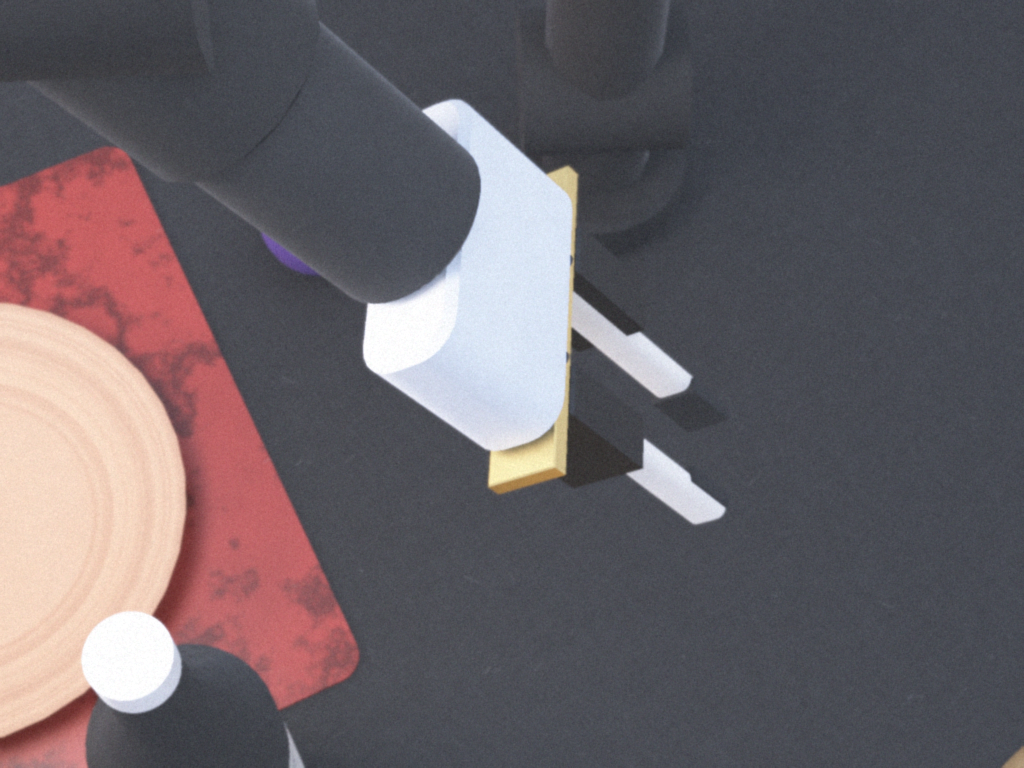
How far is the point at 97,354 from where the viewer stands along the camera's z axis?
37.42 inches

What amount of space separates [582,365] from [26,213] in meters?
0.325

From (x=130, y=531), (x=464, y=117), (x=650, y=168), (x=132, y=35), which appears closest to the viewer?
(x=132, y=35)

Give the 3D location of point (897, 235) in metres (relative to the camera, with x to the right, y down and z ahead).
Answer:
(0.217, -0.083, 1.011)

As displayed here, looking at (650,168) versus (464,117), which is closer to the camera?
(464,117)

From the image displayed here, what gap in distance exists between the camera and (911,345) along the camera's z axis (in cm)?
98.3

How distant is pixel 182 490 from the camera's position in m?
0.916

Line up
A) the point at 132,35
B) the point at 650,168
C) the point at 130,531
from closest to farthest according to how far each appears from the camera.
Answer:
the point at 132,35
the point at 130,531
the point at 650,168

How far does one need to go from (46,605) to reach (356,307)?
229mm

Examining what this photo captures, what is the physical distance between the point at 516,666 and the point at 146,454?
220 mm

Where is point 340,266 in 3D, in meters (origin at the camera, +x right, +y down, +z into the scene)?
(-0.045, -0.031, 0.470)

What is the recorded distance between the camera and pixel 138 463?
93.2cm

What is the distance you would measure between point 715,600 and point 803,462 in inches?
3.60

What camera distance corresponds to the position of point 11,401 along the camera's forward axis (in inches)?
37.67

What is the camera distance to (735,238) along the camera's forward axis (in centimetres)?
101.0

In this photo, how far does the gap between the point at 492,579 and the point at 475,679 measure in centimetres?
5.3

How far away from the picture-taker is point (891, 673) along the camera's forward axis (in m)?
0.906

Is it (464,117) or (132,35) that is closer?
(132,35)

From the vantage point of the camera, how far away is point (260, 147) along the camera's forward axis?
1.419 ft

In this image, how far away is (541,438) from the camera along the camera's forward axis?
510mm

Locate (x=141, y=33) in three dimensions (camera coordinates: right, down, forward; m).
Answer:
(-0.079, -0.074, 0.382)

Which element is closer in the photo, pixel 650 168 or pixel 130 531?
pixel 130 531

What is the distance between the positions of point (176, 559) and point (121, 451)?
0.074 metres
